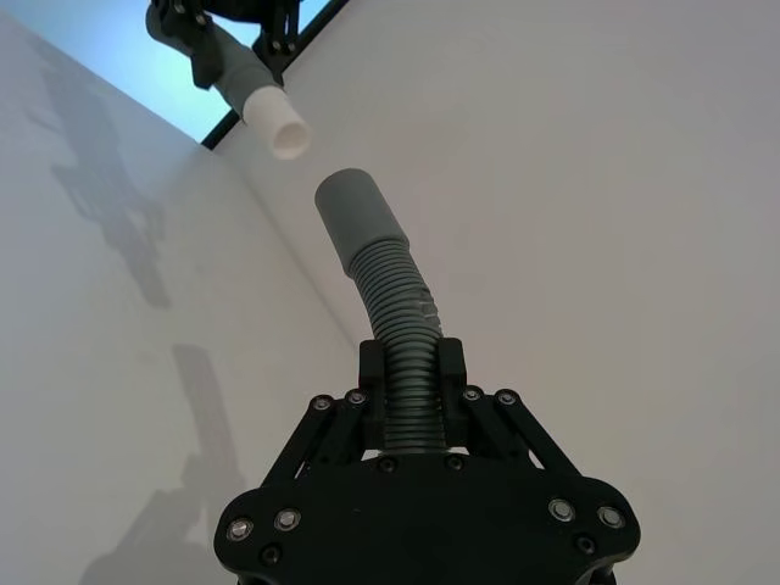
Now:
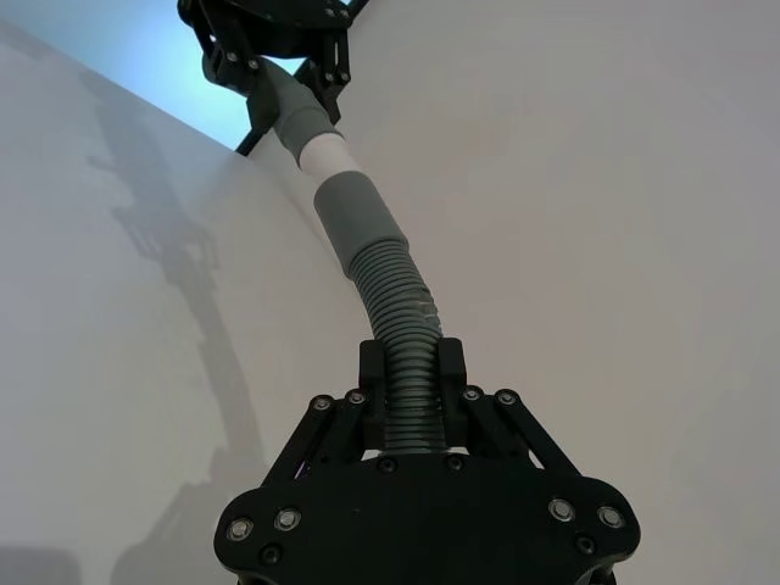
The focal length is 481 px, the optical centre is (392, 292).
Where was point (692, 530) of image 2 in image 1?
hidden
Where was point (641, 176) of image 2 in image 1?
[596, 192]
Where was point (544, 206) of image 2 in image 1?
[504, 215]
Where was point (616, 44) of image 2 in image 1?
[577, 68]
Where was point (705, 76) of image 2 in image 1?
[656, 103]
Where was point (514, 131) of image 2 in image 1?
[479, 142]
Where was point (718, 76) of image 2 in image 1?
[667, 104]
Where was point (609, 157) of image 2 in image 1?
[567, 173]
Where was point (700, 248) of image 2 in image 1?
[646, 262]
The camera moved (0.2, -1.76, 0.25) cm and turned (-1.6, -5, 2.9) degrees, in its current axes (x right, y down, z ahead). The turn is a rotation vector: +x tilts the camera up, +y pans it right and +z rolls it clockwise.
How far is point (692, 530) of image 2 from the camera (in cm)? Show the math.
In image 1: hidden, so can't triangulate
Depth by eye ~ 45.4 cm
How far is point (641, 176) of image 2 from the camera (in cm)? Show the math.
In image 1: (596, 192)
Lens distortion: small
Corrected for the turn = (596, 192) rotated by (1.6, 5, -2.9) degrees = (643, 162)
Shift in y = 162 - 176 = -14 px
Pixels from centre = 162 - 292 = -130 px
Depth = (focal length * move down - pixels from centre * move ahead) / shift = (481 * (-1.76) - (-130) * 0.25) / (-14) = (-846.56 - (-32.5)) / (-14) = -814.06 / (-14) = 58.1 cm
